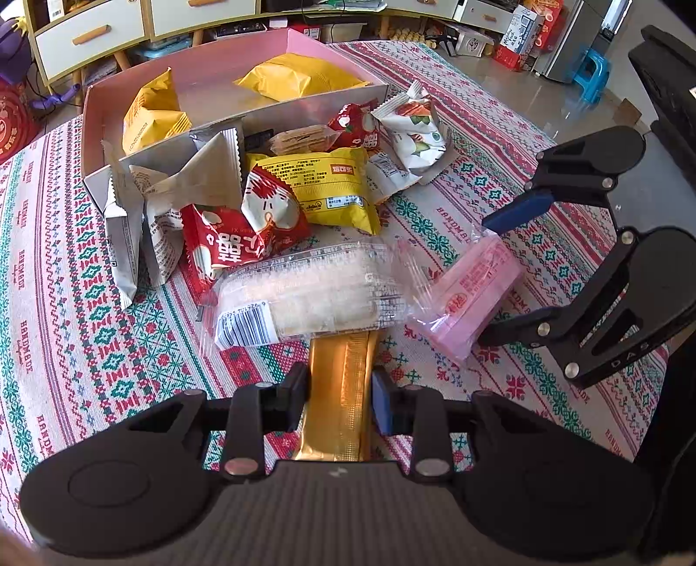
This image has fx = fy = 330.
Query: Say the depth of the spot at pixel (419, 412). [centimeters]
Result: 8.6
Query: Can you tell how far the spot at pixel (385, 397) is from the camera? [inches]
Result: 4.2
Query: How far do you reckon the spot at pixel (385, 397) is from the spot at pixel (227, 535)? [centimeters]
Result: 7.5
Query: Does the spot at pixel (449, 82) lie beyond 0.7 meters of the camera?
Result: No
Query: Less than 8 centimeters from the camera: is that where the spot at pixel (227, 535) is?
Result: Yes
